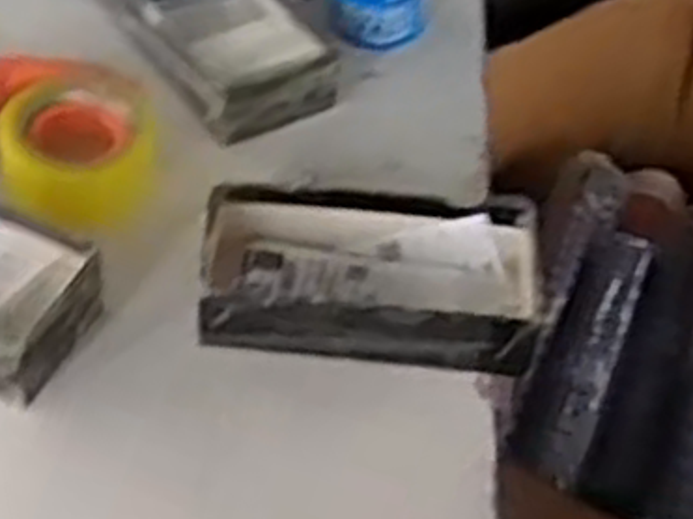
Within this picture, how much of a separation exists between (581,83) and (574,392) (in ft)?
1.96

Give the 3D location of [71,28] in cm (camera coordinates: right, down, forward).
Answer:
(-24.0, -20.2, 114.1)

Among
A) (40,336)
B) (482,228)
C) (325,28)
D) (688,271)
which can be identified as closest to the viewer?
(40,336)

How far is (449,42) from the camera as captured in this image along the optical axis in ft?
3.69

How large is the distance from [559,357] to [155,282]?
540 mm

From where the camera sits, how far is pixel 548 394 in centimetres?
126.1

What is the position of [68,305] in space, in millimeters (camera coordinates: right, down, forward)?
(-173, 28, 809)

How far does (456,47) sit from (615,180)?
641mm

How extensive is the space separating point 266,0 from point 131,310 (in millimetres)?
324

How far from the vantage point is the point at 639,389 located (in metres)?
1.27

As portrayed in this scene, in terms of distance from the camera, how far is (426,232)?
0.90 metres

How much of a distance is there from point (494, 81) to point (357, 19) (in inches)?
25.28

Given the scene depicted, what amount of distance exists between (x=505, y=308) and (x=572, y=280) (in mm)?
533

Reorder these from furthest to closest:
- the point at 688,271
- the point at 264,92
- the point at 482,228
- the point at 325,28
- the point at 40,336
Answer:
1. the point at 688,271
2. the point at 325,28
3. the point at 264,92
4. the point at 482,228
5. the point at 40,336

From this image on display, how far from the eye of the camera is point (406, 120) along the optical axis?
1.04m

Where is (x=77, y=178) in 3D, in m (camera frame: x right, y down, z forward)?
(-0.186, -0.057, 0.903)

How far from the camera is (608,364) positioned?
1304 millimetres

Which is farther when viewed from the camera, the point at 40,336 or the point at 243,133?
the point at 243,133

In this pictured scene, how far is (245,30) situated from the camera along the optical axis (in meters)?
1.07

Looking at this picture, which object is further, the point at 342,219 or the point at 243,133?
the point at 243,133

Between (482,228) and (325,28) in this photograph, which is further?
(325,28)

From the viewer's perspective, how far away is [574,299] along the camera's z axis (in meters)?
1.41

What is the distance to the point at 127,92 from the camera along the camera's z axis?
960mm
